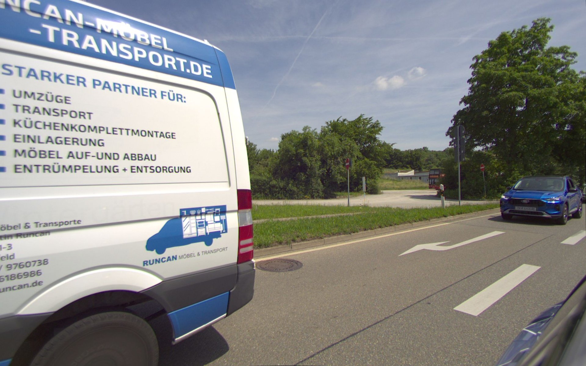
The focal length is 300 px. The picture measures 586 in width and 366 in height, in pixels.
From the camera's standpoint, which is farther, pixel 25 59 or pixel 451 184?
pixel 451 184

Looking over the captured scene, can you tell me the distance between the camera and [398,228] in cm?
911

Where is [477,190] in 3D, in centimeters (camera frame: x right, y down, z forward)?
(1551, 87, 2489)

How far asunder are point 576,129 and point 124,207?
3697cm

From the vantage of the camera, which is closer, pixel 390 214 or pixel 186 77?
pixel 186 77

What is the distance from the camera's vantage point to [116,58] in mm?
1988

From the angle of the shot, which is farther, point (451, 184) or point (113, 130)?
point (451, 184)

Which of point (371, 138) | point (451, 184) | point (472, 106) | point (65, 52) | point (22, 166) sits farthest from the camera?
point (371, 138)

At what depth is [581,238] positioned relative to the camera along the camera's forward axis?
299 inches

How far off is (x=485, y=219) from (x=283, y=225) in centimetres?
817

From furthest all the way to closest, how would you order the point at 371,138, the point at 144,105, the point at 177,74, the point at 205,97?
the point at 371,138 > the point at 205,97 > the point at 177,74 > the point at 144,105

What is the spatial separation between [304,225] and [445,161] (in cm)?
2975

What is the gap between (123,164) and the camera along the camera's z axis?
6.18ft

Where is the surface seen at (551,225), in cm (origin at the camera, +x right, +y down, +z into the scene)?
(850, 143, 981)

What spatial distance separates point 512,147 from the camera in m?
25.5

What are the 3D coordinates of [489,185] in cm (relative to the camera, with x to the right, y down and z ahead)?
(1644, 50, 2489)

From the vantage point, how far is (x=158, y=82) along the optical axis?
2.16 metres

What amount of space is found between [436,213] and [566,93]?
889 inches

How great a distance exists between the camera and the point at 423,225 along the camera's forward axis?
389 inches

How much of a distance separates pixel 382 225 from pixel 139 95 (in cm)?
787

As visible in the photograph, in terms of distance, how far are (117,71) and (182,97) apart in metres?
0.44

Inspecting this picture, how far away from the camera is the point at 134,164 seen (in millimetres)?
1988

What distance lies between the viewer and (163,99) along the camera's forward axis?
7.14ft
